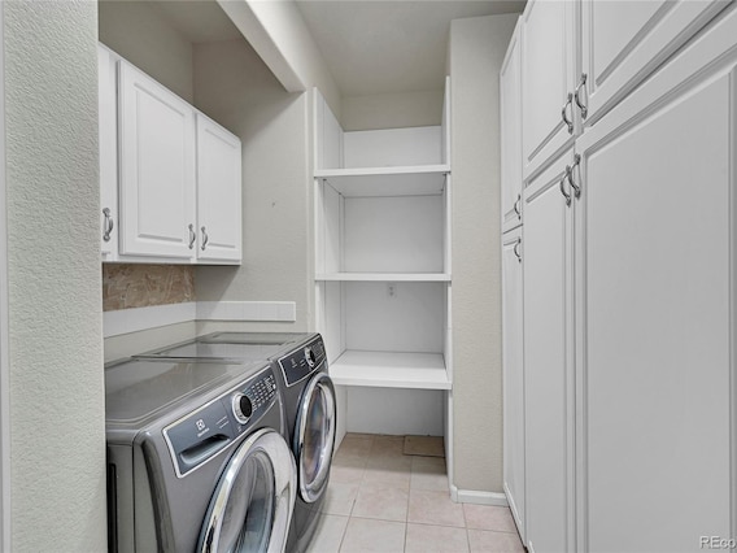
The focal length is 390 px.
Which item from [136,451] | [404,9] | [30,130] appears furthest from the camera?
[404,9]

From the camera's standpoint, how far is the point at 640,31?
0.69 metres

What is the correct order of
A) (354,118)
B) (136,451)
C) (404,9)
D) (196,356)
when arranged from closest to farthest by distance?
1. (136,451)
2. (196,356)
3. (404,9)
4. (354,118)

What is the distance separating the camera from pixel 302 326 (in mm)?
2153

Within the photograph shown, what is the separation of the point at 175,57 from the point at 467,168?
1.69 m

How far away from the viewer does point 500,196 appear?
201cm

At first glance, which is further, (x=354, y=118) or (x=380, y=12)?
(x=354, y=118)

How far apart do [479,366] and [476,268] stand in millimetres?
514

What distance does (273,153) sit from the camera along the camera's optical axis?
2179 millimetres

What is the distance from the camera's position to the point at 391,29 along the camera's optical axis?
7.10 ft

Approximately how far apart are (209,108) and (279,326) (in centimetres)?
131

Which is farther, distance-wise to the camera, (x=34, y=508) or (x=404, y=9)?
(x=404, y=9)

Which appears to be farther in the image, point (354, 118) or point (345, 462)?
point (354, 118)

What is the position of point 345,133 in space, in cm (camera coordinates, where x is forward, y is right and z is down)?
(295, -17, -108)

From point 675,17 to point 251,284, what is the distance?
202 cm

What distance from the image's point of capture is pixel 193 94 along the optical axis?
7.43ft

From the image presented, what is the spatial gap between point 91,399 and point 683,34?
1147mm

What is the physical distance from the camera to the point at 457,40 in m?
2.04

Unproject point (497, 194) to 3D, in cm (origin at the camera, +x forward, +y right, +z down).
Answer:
(202, 67, -43)

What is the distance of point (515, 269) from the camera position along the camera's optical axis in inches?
66.5

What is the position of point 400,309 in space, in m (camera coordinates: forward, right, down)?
(2.87, 0.23, 0.24)

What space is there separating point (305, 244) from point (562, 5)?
150 cm

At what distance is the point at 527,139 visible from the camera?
4.94 feet
